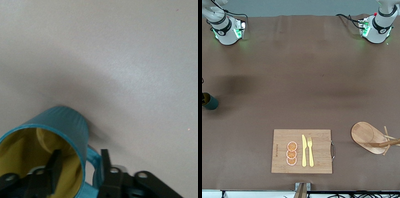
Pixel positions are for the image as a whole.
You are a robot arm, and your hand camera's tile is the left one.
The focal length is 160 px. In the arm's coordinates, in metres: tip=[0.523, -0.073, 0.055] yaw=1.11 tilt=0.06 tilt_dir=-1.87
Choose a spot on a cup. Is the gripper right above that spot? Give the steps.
Cup: at (47, 153)
Where the gripper would land: (80, 157)
Error right in the image ≈ -0.053 m
Error up in the image ≈ -0.022 m (as if seen from straight overhead; perspective puts the point's pixel above the landing spot)
Image right, in the arm's axes = (cos(yaw), sin(yaw)) = (cos(1.11), sin(1.11)) = (0.445, 0.896)
Image up, in the arm's axes = (-sin(yaw), cos(yaw)) = (-0.896, 0.445)
Move = error right × image right + error up × image up = -0.053 × (0.445, 0.896) + (-0.022) × (-0.896, 0.445) = (-0.004, -0.057) m
Target = tip + move = (0.523, -0.073) + (-0.004, -0.057) = (0.519, -0.130) m
Distance to move = √((-0.004)² + (-0.057)²) = 0.057 m
Lined up (within 0.02 m)? 0.057 ≥ 0.02, so no
